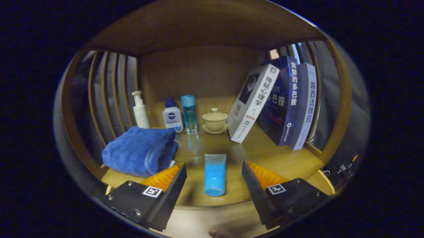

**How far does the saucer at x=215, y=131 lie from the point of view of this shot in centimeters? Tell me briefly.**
Roughly 32.8 cm.

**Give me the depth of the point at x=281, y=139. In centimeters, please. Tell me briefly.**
Looks like 23.7 cm.

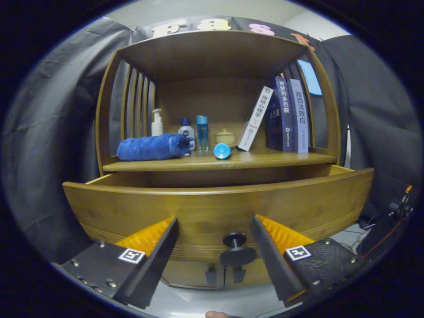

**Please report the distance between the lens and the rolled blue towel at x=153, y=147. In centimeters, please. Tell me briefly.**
Somewhere near 30.2 cm.

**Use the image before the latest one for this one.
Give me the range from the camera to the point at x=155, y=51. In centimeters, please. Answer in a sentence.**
The camera is 27.6 cm from the point at x=155, y=51.

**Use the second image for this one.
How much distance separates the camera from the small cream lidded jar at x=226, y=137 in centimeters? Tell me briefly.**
About 48.1 cm.

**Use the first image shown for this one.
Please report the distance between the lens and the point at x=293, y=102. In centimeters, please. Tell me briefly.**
Depth: 19.2 cm.

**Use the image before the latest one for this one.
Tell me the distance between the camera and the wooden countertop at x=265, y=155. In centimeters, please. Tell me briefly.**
Maybe 22.1 cm.

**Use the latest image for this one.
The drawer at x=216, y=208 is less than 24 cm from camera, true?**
yes

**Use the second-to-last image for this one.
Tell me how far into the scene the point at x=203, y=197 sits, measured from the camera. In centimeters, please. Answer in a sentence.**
Its depth is about 13.0 cm.

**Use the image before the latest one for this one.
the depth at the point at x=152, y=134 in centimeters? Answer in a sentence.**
I'd estimate 22.0 cm.

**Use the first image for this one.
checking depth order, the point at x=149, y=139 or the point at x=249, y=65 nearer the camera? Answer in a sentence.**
The point at x=149, y=139 is closest.

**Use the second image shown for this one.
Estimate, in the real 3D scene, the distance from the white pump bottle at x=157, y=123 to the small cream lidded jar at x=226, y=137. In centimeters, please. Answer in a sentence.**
It comes to 25.1 cm.

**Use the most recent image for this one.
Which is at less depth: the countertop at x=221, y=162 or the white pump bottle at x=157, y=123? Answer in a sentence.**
I'd say the countertop.

